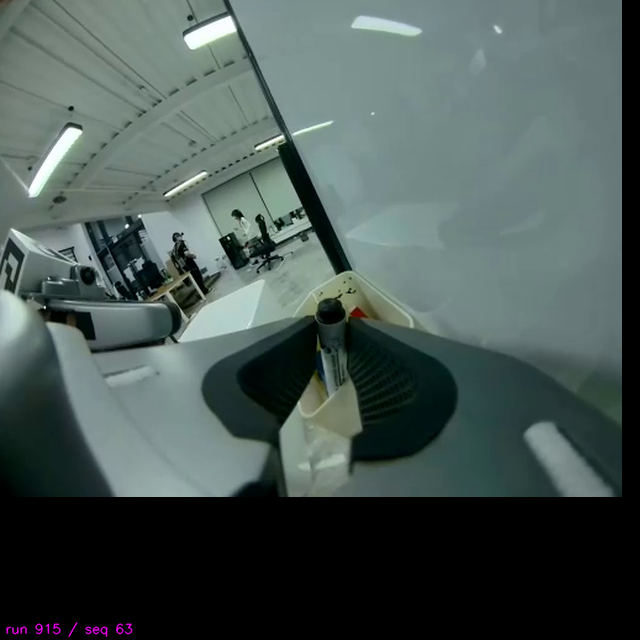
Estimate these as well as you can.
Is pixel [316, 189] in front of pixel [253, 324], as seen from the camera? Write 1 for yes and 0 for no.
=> 1
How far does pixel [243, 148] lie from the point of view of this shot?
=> 359 cm
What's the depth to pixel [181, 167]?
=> 339 cm
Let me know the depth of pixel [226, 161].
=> 363 cm
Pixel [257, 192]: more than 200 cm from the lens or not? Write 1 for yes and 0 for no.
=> 1
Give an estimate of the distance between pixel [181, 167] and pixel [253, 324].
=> 385 cm
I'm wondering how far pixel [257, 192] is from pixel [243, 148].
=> 99 cm
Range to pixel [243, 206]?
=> 415 cm
